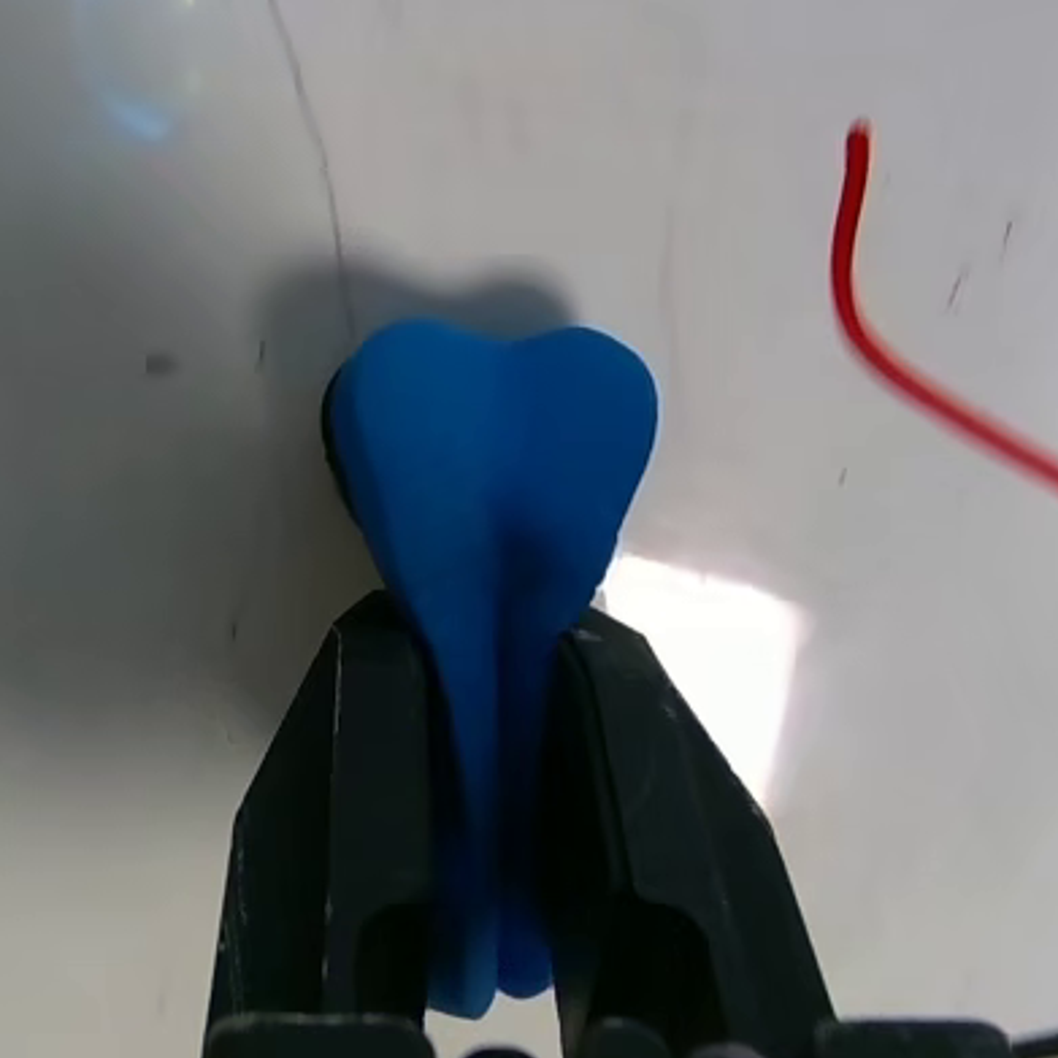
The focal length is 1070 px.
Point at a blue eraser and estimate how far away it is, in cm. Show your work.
Location: (491, 491)
Edge pixels: (493, 336), (493, 997)
Apparent span = 997 − 336 = 661 px
Physical span ≈ 6.8 cm
Depth = focal length × physical span ÷ apparent span = 1070 × 6.8 ÷ 661 = 11.0 cm
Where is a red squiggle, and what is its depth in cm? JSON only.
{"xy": [924, 391], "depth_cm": 12.9}
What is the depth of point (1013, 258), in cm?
12.6
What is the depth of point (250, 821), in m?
0.086
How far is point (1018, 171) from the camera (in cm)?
12.3
